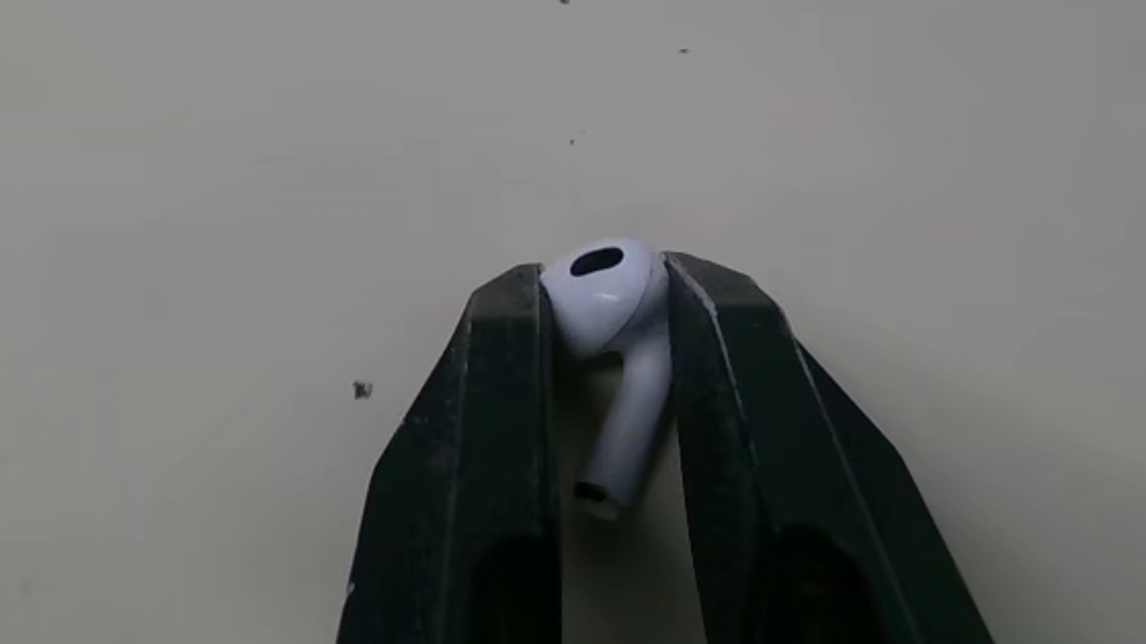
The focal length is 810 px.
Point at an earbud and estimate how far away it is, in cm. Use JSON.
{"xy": [607, 290], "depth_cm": 9.1}
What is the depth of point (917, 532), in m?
0.060
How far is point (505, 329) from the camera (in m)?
0.075
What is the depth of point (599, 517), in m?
0.089
